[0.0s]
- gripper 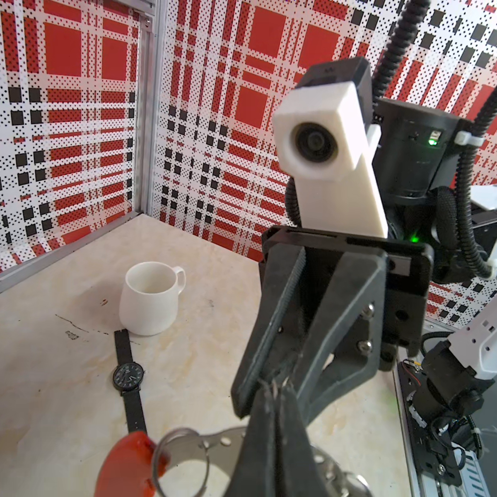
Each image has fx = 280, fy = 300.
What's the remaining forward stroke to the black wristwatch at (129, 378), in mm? 223
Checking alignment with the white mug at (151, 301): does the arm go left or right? left
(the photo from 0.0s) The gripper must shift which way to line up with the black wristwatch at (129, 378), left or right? left
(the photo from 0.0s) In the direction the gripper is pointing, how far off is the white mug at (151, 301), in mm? 297
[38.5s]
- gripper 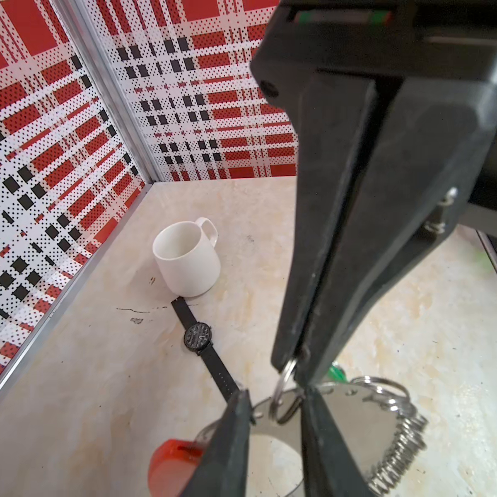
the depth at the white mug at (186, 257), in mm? 412
